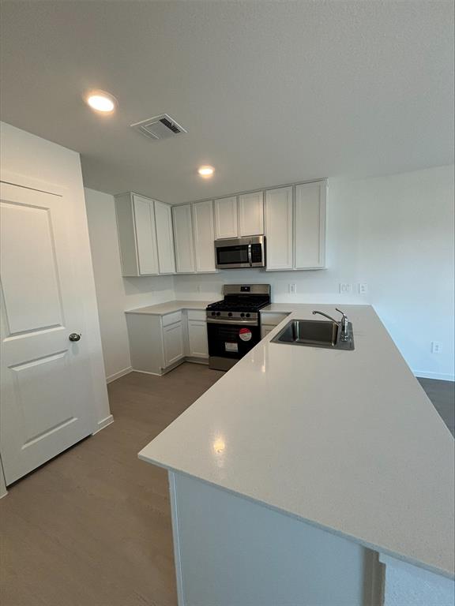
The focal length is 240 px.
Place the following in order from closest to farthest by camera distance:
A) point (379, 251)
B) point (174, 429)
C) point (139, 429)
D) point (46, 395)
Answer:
1. point (174, 429)
2. point (46, 395)
3. point (139, 429)
4. point (379, 251)

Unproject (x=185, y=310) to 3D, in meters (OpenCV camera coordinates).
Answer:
(-0.65, 0.11, 3.71)

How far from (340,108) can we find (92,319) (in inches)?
98.6

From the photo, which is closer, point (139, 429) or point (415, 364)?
point (139, 429)

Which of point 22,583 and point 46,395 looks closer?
point 22,583

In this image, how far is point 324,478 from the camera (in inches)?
25.5

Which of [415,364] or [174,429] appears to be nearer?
[174,429]

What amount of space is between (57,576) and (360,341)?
2134 millimetres

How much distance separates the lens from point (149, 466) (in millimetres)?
1854

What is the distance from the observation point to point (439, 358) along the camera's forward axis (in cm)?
294

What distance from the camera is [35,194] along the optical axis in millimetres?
1744

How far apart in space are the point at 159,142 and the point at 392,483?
7.76ft

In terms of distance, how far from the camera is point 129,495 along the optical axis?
1.61 metres

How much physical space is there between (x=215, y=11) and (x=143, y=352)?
11.0 ft

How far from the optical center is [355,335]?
1.85 m

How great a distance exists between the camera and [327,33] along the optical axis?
1.08m

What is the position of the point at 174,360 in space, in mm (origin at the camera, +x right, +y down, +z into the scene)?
(-776, 846, 3586)

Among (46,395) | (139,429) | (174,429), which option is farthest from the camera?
(139,429)

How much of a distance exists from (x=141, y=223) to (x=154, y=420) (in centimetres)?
247

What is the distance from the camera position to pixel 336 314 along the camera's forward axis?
2707 mm

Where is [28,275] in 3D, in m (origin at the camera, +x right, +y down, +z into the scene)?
(-1.43, -0.19, 1.74)

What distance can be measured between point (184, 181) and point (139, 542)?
121 inches

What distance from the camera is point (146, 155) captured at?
6.99 feet
